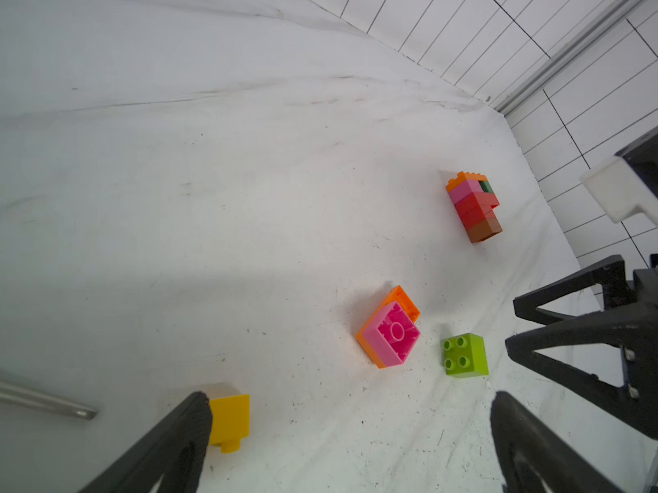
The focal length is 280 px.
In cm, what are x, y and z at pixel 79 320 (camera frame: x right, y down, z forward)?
(-12.1, 3.4, 14.4)

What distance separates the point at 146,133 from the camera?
0.651 ft

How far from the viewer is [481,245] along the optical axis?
1.244 ft

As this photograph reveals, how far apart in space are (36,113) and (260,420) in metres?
0.21

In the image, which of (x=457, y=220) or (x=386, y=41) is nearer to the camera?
(x=457, y=220)

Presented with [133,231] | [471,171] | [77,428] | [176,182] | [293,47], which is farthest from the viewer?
[471,171]

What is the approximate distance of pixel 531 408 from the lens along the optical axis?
0.966 ft

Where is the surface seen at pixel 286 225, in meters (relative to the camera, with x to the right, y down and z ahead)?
(-0.033, -0.016, 0.227)

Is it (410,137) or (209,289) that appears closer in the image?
(209,289)

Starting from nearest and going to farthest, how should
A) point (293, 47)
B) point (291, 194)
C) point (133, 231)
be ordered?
point (133, 231), point (291, 194), point (293, 47)

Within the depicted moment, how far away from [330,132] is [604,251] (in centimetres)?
64.3

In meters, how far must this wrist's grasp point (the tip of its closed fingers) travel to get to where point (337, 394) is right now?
0.11

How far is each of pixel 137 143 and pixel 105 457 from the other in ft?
0.54

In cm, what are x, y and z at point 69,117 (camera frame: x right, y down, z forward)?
(-15.5, -7.2, 17.9)

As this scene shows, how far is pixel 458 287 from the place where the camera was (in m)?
0.31

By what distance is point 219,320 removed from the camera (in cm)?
17.5

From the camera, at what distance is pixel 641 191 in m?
0.14

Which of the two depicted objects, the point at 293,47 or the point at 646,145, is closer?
the point at 646,145

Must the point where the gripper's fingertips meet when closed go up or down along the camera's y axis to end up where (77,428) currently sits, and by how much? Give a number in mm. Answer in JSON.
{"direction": "down", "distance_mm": 24}

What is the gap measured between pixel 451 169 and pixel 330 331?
0.34 metres

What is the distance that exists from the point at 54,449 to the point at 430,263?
0.30 m

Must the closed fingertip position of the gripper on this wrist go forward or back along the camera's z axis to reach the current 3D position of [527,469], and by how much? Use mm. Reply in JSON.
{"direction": "back", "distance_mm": 23}

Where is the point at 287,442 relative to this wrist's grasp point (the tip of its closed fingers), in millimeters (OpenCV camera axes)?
(-31, 58, 71)

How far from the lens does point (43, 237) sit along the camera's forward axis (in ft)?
0.49

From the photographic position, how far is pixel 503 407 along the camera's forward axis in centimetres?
8.2

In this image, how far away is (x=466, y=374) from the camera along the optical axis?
23.8 centimetres
